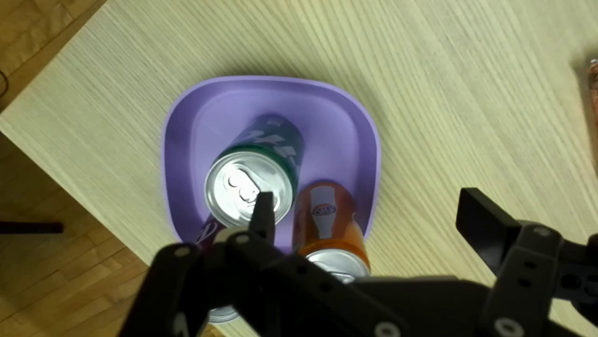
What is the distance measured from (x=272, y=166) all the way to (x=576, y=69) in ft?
0.868

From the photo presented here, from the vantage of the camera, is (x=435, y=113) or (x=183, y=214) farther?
(x=183, y=214)

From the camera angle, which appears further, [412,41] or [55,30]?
[55,30]

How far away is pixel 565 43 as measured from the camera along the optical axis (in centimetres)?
27.1

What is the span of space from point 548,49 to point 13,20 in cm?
128.0

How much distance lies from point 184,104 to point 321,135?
0.385 ft

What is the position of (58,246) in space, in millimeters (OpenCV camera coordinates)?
(-897, 303, 1256)

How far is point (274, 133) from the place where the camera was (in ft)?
0.780

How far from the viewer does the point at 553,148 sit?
0.988ft

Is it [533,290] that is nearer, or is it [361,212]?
[533,290]

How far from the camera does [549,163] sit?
0.306m

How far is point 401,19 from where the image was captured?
0.882ft

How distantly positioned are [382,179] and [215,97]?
16.8 centimetres

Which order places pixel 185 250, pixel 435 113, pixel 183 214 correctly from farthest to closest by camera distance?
pixel 183 214 → pixel 435 113 → pixel 185 250

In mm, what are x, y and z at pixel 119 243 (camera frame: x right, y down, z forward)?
(-666, 286, 1243)

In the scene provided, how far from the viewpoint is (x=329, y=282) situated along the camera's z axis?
3.30 inches

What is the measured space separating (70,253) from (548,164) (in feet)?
4.864

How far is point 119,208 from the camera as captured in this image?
0.341 m

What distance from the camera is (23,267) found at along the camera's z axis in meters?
1.295

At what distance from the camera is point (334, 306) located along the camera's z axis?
2.97 inches

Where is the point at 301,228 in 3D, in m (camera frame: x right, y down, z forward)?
(0.000, 0.048, 0.259)

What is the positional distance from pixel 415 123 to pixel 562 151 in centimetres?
13.4

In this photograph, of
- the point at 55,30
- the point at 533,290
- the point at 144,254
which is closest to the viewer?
the point at 533,290
